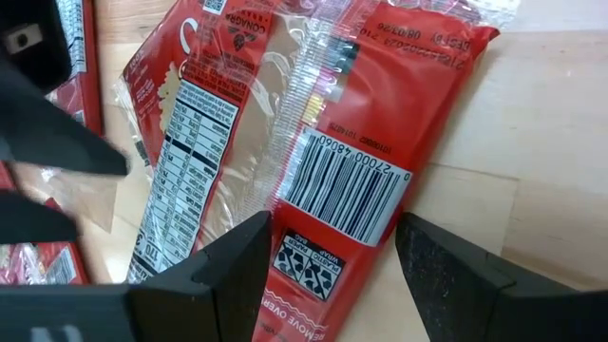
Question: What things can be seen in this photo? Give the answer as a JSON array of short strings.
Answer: ["red plastic packages", "black gripper fingers", "light wooden surface"]

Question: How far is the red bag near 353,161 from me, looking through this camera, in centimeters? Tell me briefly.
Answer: The red bag near 353,161 has a depth from the camera of 9.3 centimetres.

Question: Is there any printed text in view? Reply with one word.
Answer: Yes

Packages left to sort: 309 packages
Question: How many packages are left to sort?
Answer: There are 309 packages left to sort.

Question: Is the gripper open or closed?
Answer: The gripper is open.

